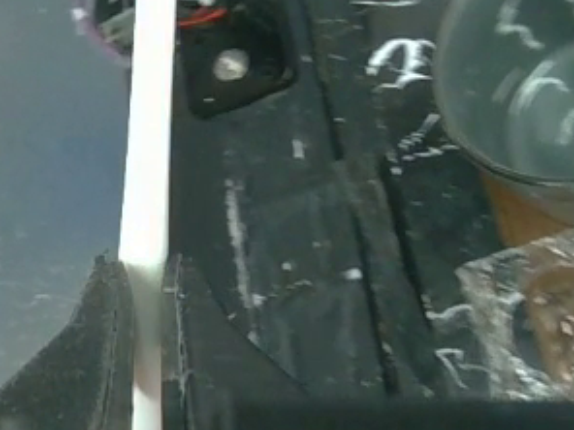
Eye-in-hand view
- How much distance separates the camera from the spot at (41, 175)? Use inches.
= 21.5
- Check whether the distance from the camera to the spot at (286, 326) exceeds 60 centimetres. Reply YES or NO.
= NO
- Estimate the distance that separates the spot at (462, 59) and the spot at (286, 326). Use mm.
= 181
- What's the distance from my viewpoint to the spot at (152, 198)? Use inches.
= 5.4
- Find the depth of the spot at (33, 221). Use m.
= 0.540
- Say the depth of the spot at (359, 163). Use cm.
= 44.3
